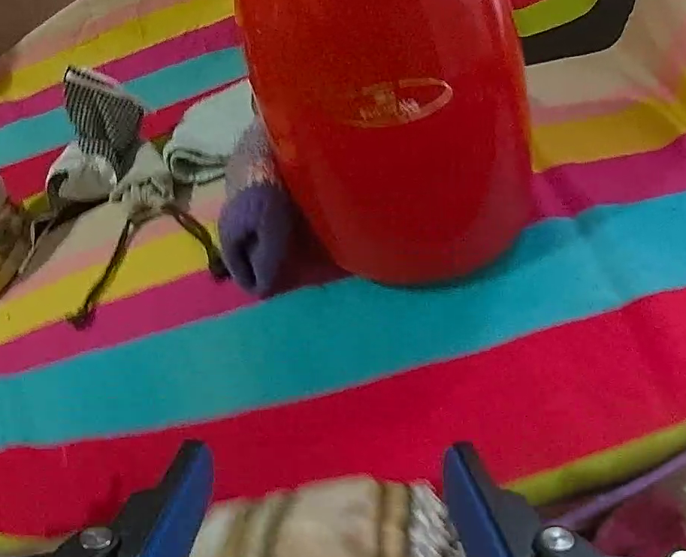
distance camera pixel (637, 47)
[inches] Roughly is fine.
12 in.
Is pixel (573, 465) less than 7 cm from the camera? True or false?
False.
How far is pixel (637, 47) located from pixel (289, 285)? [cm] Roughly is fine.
35 cm.
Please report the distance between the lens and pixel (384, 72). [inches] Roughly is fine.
6 in.
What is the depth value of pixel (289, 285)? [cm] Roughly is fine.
27 cm.
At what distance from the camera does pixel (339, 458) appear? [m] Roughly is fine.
0.20 m.
